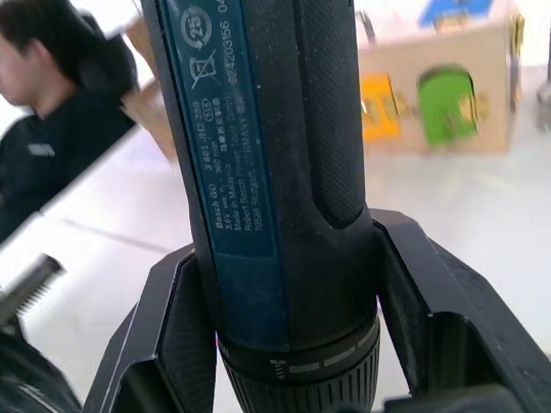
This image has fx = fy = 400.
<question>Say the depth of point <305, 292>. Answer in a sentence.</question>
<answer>Relative to the camera, point <305, 292> sits at a depth of 7.2 cm.</answer>
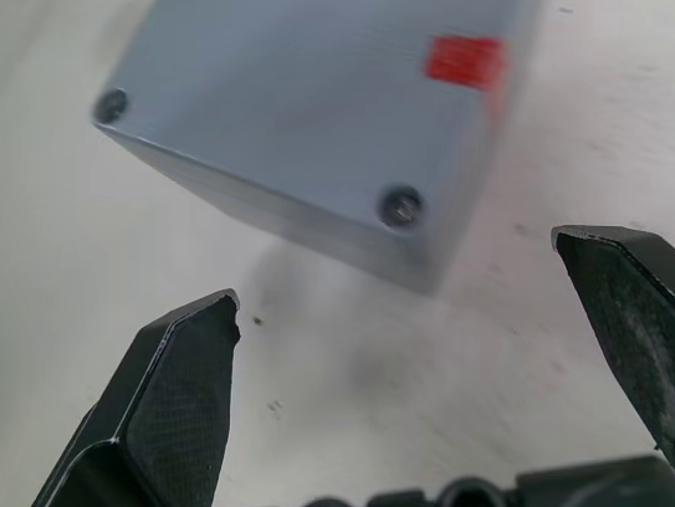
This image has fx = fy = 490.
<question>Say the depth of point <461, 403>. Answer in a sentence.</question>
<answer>Relative to the camera, point <461, 403> sits at a depth of 11.2 cm.</answer>
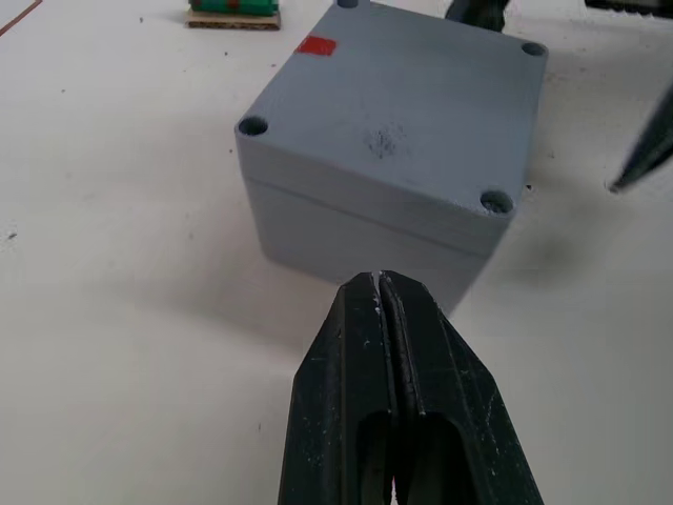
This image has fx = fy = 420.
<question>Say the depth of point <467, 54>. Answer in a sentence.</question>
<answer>Relative to the camera, point <467, 54> sits at a depth of 12.4 cm.</answer>
